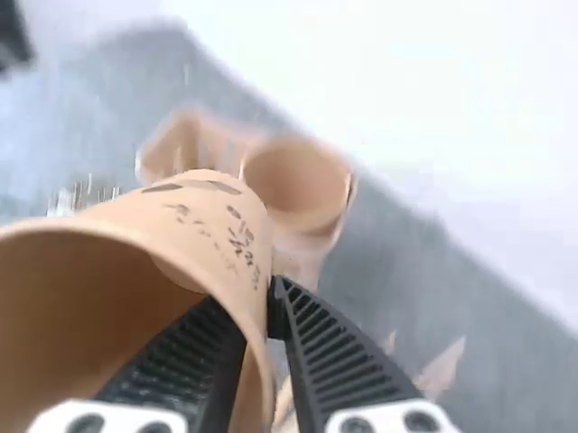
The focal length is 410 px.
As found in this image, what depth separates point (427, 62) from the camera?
0.37 m

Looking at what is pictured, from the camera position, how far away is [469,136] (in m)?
0.39

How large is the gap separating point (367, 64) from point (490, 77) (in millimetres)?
122

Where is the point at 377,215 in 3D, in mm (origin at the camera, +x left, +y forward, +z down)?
(-113, 500, 3)

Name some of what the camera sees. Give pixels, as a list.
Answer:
- basket (171,149)
- brown paper cup (126,271)

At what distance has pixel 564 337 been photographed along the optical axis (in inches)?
16.62

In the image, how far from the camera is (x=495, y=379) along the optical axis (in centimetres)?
38.9

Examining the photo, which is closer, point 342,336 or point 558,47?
point 342,336

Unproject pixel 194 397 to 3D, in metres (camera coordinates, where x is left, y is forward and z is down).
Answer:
(0.018, 0.083, 0.037)

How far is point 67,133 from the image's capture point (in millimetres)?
554

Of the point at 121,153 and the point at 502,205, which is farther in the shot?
the point at 121,153

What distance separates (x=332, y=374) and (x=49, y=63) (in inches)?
28.58

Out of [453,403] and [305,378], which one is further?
[453,403]

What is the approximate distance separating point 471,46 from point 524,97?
0.06 m

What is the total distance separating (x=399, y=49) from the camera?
15.14 inches

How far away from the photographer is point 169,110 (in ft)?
1.95

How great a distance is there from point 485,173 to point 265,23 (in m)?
0.31

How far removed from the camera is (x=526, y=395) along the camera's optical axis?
38.1cm
